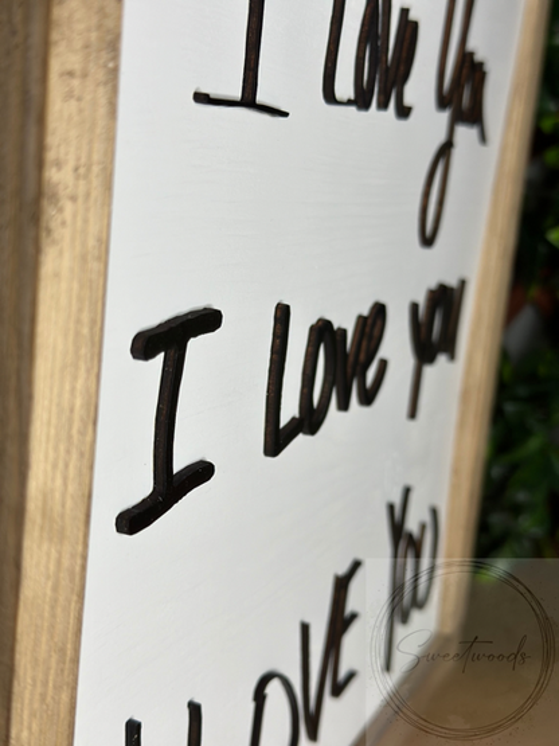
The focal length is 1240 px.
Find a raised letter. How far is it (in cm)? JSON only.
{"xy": [167, 416], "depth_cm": 25.5}
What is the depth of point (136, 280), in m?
0.242
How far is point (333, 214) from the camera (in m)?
0.307
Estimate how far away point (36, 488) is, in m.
0.235
